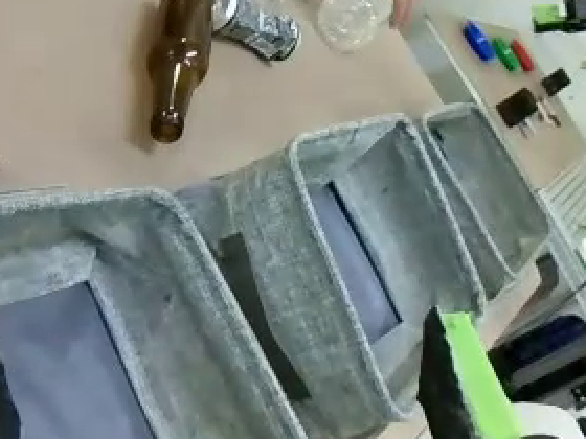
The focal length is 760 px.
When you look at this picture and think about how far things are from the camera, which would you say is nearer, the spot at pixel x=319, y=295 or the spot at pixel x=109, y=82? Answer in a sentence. Of the spot at pixel x=319, y=295 and the spot at pixel x=109, y=82, the one in front from the camera's view is the spot at pixel x=319, y=295.
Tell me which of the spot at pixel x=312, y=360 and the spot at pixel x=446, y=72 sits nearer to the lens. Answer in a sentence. Of the spot at pixel x=312, y=360 and the spot at pixel x=446, y=72, the one in front from the camera's view is the spot at pixel x=312, y=360.
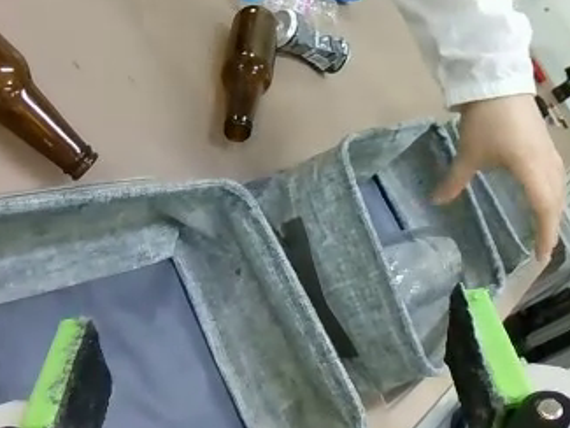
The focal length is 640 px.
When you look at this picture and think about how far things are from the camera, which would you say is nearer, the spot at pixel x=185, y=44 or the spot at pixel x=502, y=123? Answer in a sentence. Of the spot at pixel x=185, y=44 and the spot at pixel x=502, y=123, the one in front from the camera's view is the spot at pixel x=502, y=123.
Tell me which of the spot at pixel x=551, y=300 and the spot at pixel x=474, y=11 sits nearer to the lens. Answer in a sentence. Of the spot at pixel x=551, y=300 and the spot at pixel x=474, y=11, the one in front from the camera's view is the spot at pixel x=474, y=11.
